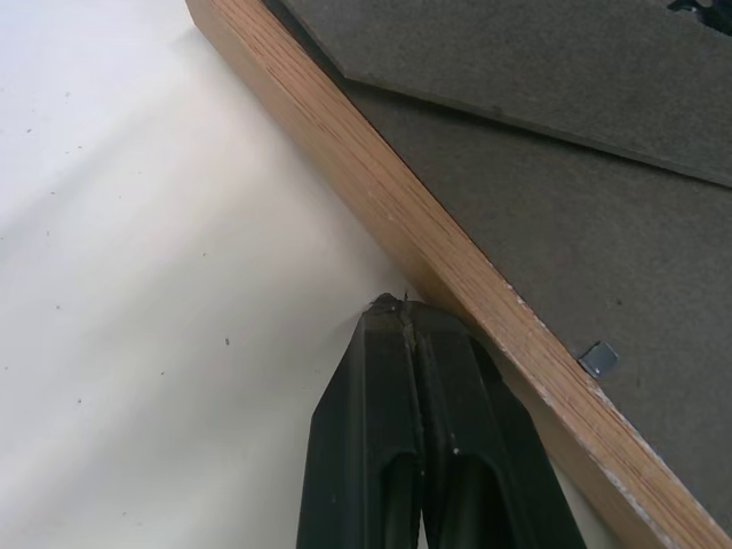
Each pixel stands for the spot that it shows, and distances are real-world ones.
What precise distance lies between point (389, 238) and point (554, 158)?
0.039 metres

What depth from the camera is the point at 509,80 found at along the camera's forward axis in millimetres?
95

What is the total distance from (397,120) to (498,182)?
2.4 cm

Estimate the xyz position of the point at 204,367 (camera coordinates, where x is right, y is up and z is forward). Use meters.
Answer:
(-0.035, -0.020, 0.097)

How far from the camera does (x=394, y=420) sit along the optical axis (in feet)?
0.197

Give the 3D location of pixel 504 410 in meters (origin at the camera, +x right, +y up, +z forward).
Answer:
(0.020, -0.019, 0.065)

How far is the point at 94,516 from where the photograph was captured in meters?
0.087

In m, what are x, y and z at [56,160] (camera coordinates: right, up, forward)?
(-0.076, 0.029, 0.110)

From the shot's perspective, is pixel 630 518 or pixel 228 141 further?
pixel 228 141

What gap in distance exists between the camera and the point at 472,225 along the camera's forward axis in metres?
0.089

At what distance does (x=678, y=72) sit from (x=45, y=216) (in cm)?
15.4

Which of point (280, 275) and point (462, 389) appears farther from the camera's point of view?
point (280, 275)

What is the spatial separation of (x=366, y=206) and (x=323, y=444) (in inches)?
1.91

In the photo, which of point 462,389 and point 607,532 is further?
point 607,532

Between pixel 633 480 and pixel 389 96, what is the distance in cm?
8.5

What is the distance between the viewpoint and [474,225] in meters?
0.089

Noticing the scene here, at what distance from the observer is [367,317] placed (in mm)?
81

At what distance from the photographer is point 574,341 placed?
86 millimetres

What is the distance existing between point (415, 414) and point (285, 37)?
80 millimetres

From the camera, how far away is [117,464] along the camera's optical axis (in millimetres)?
90

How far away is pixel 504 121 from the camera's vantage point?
9.4 centimetres
